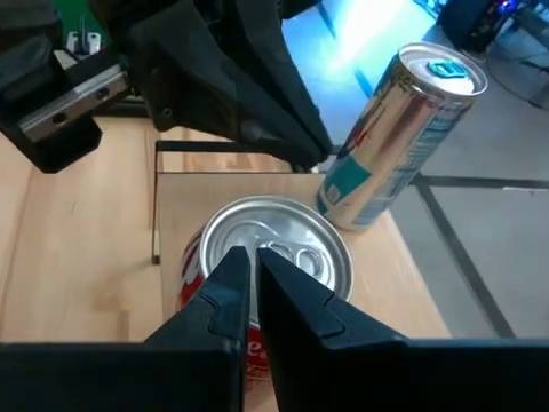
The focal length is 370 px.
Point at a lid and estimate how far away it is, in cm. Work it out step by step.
Pixel: (444, 69)
Endpoints: (399, 54), (486, 83)
Size in pixels = √((486 − 399)² + (83 − 54)²) = 92 px
Real size ≈ 5.3 cm
Depth = focal length × real size ÷ size in pixels = 370 × 5.3 ÷ 92 = 21.3 cm
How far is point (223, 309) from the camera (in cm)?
6.8
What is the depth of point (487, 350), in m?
0.034
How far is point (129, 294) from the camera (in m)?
0.392
